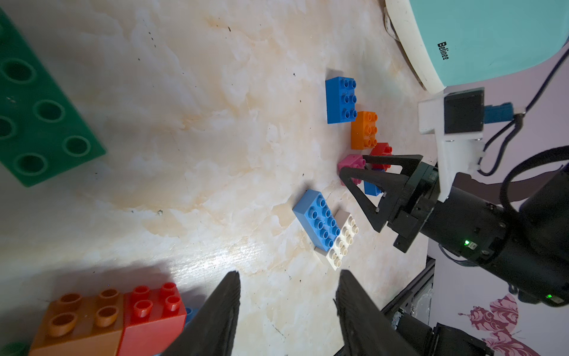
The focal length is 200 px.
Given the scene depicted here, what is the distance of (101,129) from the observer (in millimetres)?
113

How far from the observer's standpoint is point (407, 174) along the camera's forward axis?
0.816 feet

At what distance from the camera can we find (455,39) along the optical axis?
0.311 meters

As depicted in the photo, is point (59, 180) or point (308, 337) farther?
point (308, 337)

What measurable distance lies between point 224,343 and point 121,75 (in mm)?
142

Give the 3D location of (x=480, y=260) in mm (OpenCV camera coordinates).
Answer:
(183, 79, 187)

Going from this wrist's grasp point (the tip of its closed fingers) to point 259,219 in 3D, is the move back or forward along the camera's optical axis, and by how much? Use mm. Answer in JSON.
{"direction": "forward", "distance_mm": 94}

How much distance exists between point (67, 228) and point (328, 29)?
0.275 m

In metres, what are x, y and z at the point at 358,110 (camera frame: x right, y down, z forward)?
(0.104, -0.081, 0.286)

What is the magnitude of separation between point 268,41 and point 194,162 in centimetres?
12.0

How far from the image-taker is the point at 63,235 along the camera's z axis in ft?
0.351

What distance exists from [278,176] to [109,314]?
0.473 ft

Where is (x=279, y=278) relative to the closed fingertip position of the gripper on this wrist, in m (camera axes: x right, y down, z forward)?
(-0.007, 0.057, 0.116)

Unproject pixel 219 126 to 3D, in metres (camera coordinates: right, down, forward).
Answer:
(-0.053, -0.033, 0.157)

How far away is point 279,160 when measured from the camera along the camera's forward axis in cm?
19.9

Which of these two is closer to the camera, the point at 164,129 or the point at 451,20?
the point at 164,129

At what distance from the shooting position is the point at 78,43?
10.5 centimetres

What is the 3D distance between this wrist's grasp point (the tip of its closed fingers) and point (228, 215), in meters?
0.089

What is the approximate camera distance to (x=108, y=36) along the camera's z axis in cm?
11.2

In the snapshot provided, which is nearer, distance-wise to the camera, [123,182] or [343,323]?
[343,323]

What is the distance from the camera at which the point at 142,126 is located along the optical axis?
12.5 cm

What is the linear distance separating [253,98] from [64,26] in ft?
0.368

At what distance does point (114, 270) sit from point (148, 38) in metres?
0.136

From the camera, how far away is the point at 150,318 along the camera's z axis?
11.2cm

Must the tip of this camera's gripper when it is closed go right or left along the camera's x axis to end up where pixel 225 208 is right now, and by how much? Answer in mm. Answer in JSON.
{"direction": "left", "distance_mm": 50}

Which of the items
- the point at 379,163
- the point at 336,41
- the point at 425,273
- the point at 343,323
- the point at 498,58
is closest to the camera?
the point at 343,323

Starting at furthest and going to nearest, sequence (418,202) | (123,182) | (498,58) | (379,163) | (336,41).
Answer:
(498,58), (379,163), (336,41), (418,202), (123,182)
